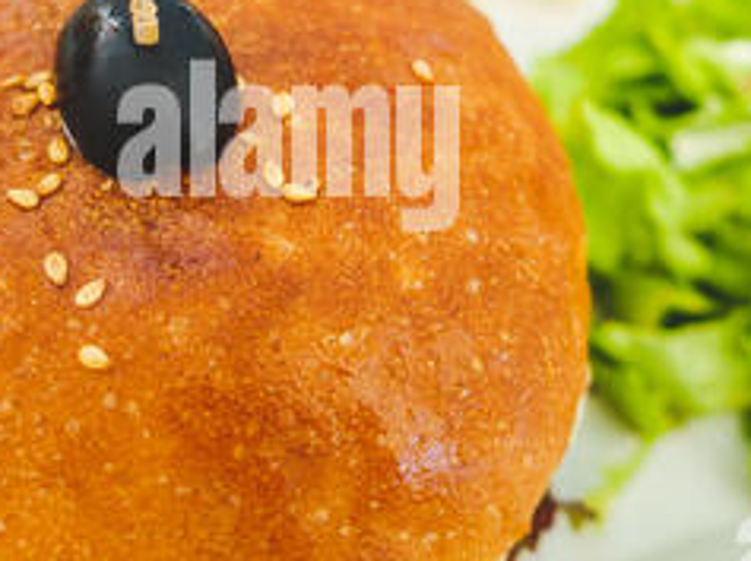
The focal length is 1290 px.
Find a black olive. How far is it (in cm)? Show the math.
Location: (144, 64)
Edges: (64, 26), (226, 144)
Span in pixels = √((226 - 64)² + (144 - 26)²) = 200 px
Physical span ≈ 2.4 cm
Depth = focal length × physical span / span in pixels = 1290 × 2.4 / 200 = 15.5 cm
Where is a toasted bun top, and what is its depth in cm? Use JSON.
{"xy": [201, 321], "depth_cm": 15.4}
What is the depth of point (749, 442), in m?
0.223
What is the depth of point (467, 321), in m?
0.162
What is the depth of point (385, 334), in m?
0.157
